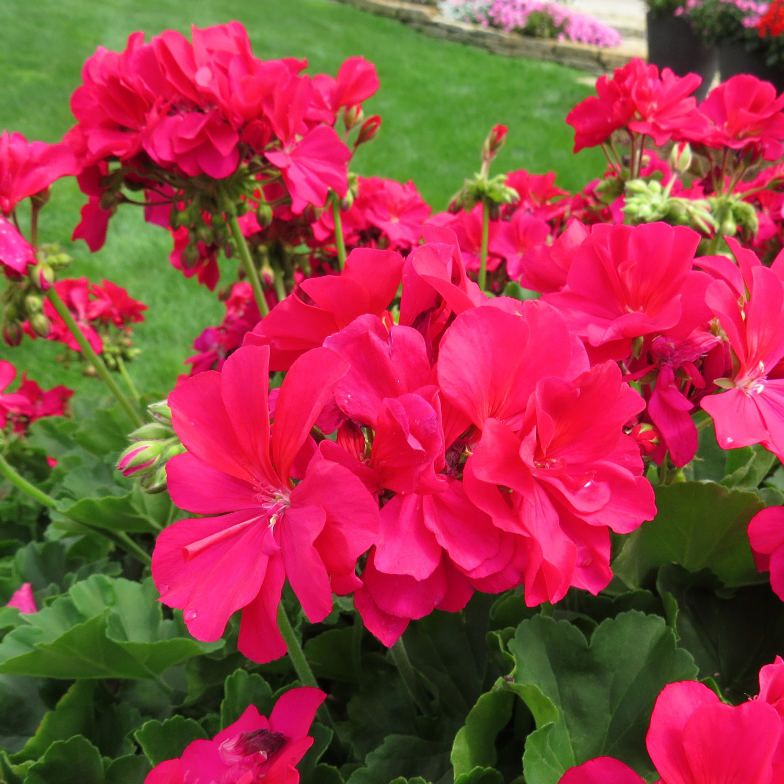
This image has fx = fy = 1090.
**How much deeper does point x=176, y=82 sit in the image than the pink geranium flower located at x=258, y=501 (centimetres)? Answer in JSON.**
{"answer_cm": 9}

**How much deeper does the green stem located at x=92, y=355 sit in the image than the geranium flower cluster located at x=396, y=455 (centimetres)? Answer in JSON.**
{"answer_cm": 16}

**How much deeper does the green leaf located at x=693, y=535 sit in the image than point x=351, y=288 (centimetres)? Answer in JSON.**
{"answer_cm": 6}

**How much deeper does point x=9, y=528 sit in the image than point x=117, y=179 (centimetres)? Answer in JSON.**
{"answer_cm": 11}

**what is distance of the unopened bud located at x=139, y=458 to the camera
[centimetres] Answer in JSON.**
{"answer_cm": 25}

**What is the direct line distance between the geranium flower cluster located at x=396, y=455 and the green leaf located at x=693, y=535 (centimetres)? Answer in JSON.**
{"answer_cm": 11}

